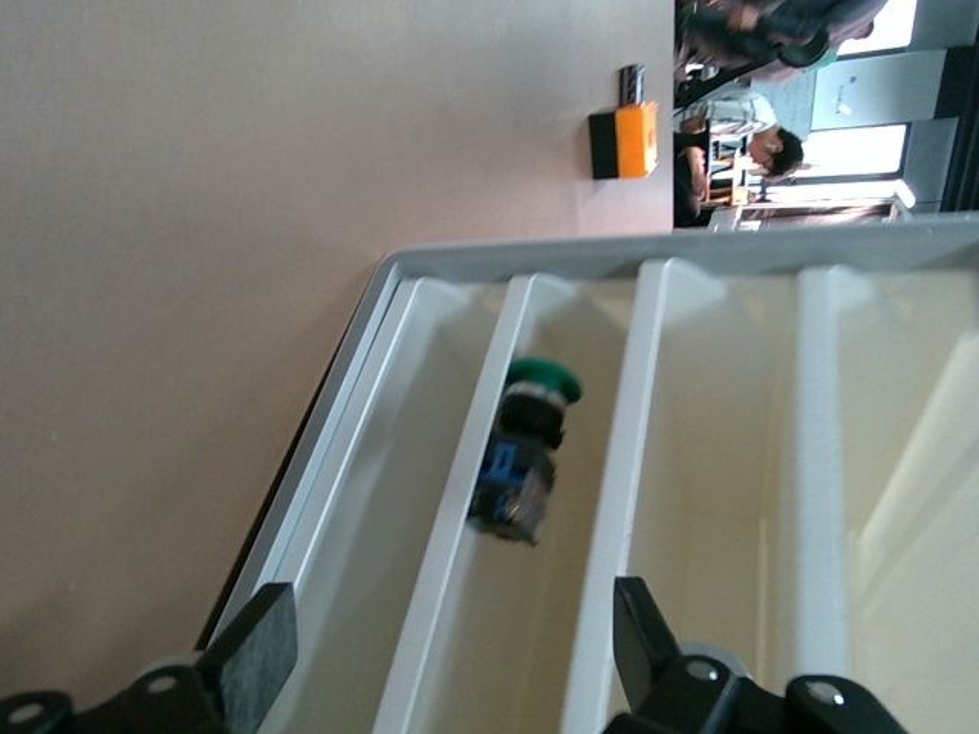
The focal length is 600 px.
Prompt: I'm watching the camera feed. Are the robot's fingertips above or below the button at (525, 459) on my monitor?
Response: below

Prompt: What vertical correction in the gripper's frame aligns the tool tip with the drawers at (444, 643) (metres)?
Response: 0.04 m down

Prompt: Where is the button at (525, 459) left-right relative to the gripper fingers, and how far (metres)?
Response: 0.02 m right

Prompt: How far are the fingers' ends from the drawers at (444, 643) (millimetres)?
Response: roughly 71 mm

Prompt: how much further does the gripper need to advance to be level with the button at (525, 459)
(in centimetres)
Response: roughly 9 cm

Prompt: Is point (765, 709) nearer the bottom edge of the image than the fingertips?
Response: yes

